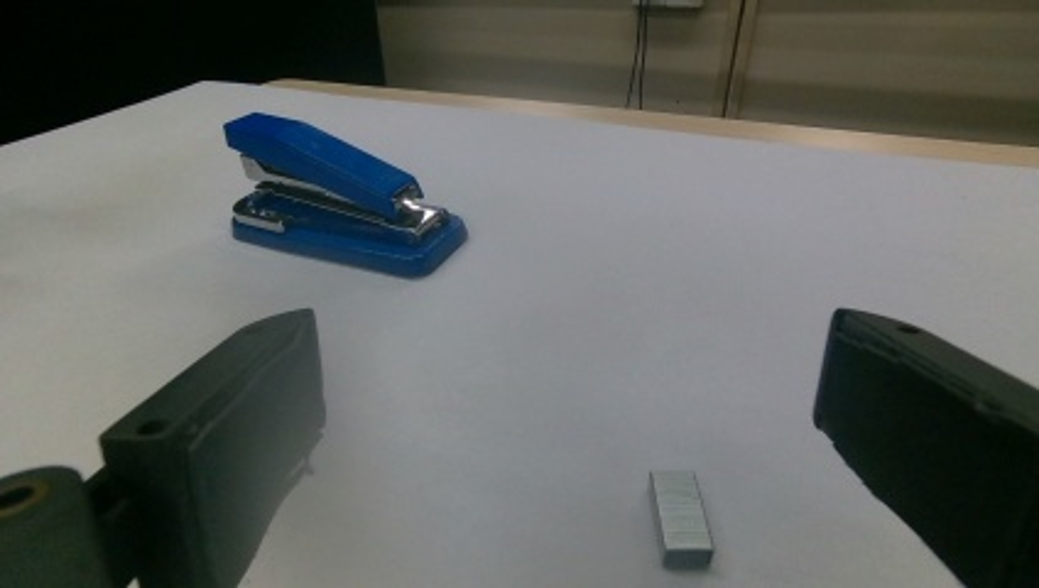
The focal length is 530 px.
1. Please work out how wide the blue stapler is.
Options: 11.8 cm | 5.6 cm | 24.8 cm | 51.9 cm
5.6 cm
2. Checking: how far is the blue stapler from my camera right now?
Options: 27.2 cm | 42.5 cm | 66.3 cm
27.2 cm
